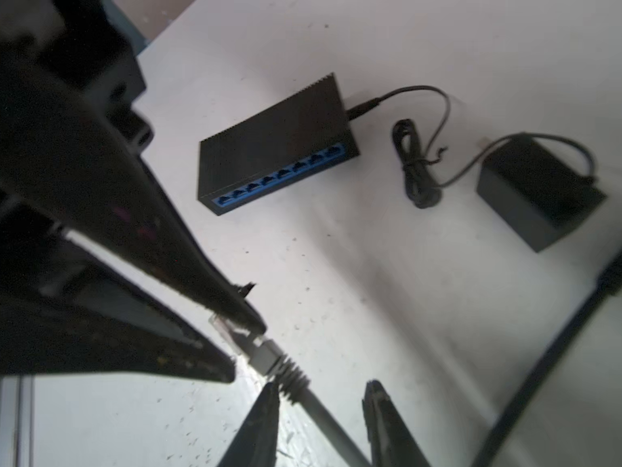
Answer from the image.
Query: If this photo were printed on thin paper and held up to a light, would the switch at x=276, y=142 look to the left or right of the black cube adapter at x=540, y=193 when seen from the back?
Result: right
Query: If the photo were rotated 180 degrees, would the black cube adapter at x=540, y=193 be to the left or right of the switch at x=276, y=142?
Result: left
